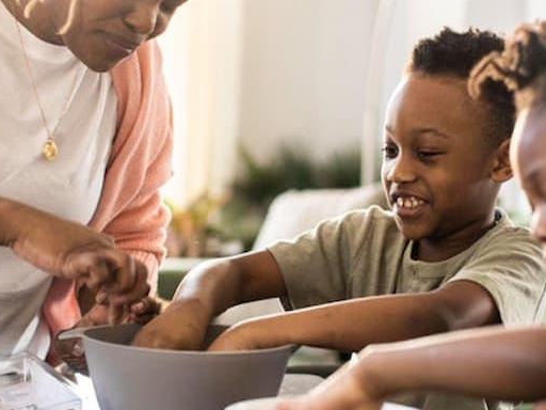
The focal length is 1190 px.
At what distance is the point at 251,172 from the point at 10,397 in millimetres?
3763

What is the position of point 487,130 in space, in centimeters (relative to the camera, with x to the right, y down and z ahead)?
(22, -7, 119)

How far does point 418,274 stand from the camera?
48.6 inches

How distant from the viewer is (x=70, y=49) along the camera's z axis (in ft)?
4.05

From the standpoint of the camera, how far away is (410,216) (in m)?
1.20

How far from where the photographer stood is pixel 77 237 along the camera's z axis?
40.1 inches

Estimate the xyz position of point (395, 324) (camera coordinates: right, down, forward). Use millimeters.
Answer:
(107, 104, 1040)

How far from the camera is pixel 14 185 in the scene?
1260 millimetres

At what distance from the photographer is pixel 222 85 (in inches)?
187

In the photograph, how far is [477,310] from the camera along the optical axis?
1.06 metres

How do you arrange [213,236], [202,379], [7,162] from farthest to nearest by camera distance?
1. [213,236]
2. [7,162]
3. [202,379]

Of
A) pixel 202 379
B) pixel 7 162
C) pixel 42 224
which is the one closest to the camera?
pixel 202 379

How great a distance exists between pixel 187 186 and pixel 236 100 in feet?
1.34

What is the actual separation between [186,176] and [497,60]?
3891 mm

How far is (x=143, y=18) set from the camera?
113 cm

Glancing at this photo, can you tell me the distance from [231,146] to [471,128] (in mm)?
3711

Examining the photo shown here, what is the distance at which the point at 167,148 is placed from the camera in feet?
4.62

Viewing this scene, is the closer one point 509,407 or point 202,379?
point 202,379

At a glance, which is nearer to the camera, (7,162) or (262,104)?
(7,162)

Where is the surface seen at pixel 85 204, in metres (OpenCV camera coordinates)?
(-0.21, 0.00, 1.32)

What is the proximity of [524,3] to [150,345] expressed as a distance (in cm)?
337

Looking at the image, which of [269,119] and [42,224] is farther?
[269,119]

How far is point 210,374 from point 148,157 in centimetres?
55
